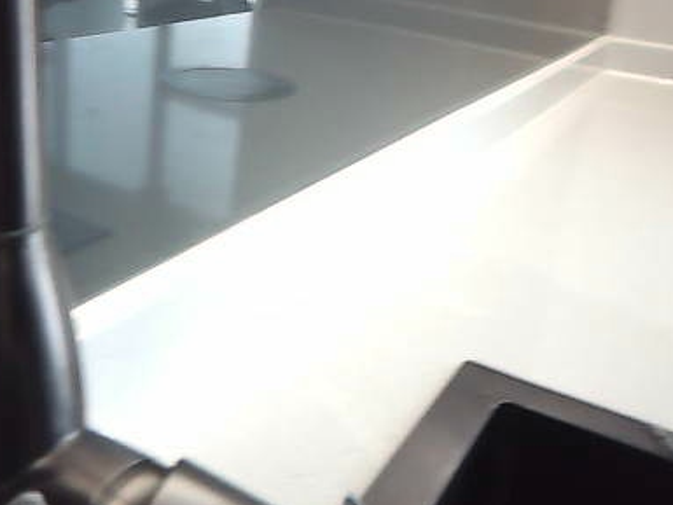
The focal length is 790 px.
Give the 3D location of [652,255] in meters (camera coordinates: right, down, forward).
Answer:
(0.226, 0.002, 0.596)

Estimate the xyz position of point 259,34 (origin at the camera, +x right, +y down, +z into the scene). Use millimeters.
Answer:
(-40, -113, 405)

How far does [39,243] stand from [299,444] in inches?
7.67

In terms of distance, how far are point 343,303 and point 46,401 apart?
0.976ft

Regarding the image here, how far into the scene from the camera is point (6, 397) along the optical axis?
0.565 ft

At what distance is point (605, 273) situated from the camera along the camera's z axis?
0.558m

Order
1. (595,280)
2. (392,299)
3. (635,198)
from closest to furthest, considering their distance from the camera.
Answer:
(392,299) < (595,280) < (635,198)

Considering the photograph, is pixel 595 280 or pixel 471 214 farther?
pixel 471 214

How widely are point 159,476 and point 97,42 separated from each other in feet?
0.631

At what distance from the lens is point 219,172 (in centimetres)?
40.6

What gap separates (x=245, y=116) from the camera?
0.415 metres

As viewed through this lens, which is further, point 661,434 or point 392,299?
point 392,299

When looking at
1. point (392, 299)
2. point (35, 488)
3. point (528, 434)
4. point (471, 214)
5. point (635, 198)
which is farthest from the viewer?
point (635, 198)

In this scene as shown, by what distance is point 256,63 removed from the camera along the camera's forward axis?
16.12 inches

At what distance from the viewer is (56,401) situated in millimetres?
181

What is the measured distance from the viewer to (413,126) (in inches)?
25.31

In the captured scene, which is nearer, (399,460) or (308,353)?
(399,460)

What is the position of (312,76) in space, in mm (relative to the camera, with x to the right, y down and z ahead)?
(-14, -106, 469)

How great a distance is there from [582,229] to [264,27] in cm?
33.3

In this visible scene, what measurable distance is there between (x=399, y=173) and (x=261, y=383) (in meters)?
0.263

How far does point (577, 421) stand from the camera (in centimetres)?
36.5

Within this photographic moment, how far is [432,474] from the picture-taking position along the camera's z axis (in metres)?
0.325

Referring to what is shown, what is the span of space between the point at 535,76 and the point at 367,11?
46.6 cm
